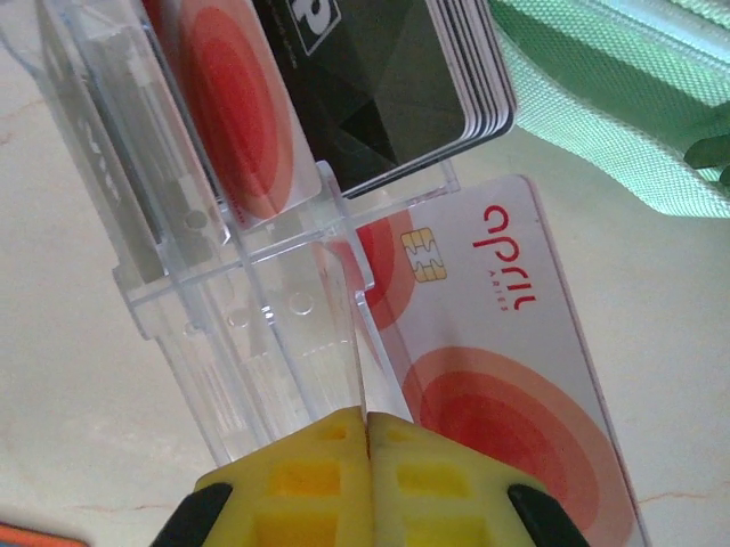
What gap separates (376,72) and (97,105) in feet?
0.450

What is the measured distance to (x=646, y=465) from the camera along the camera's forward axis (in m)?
0.205

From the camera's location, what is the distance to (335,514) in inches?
2.27

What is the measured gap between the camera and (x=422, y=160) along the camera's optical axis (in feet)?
0.258

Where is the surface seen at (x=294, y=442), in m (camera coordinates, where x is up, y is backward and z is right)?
(-0.029, -0.076, -0.012)

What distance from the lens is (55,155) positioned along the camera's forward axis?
16.8 cm

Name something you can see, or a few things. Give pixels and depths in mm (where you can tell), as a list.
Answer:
- mint-green case (616, 103): 128 mm
- clear tray (217, 331)

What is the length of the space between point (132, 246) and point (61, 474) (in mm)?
100

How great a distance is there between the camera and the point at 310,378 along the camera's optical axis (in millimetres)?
183

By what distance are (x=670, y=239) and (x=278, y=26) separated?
0.609 ft

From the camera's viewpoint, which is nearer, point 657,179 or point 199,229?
point 657,179

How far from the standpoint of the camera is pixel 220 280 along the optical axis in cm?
17.6

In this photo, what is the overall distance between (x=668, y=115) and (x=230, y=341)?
167mm

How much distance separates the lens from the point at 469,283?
3.48 inches

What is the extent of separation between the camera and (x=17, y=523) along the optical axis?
0.603 feet

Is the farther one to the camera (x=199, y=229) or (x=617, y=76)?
(x=199, y=229)

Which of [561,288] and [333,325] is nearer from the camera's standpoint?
[561,288]

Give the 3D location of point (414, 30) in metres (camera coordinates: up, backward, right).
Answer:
(0.037, -0.068, 0.008)
